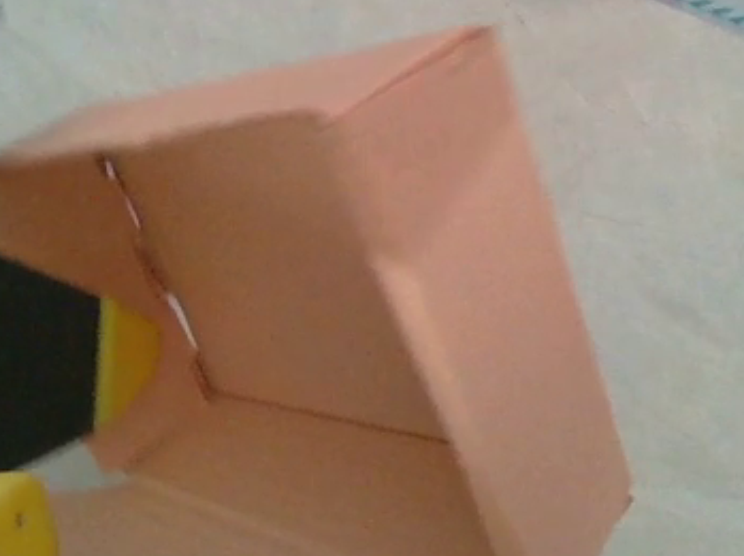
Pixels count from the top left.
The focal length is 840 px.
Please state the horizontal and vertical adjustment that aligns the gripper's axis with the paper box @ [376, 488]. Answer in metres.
0.01 m left, 0.08 m down

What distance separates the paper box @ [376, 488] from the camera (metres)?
Approximately 0.20 m

